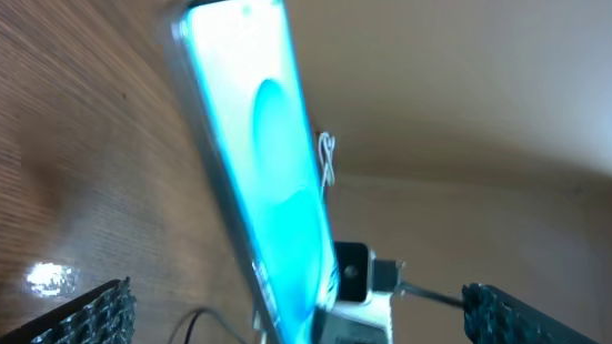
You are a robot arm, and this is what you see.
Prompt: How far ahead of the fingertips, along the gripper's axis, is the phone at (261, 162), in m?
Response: approximately 0.036 m

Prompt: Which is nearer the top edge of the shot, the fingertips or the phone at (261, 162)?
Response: the phone at (261, 162)

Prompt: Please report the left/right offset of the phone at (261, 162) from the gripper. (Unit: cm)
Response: 1.4 cm to the left

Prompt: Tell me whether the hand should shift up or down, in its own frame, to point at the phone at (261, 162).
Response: up

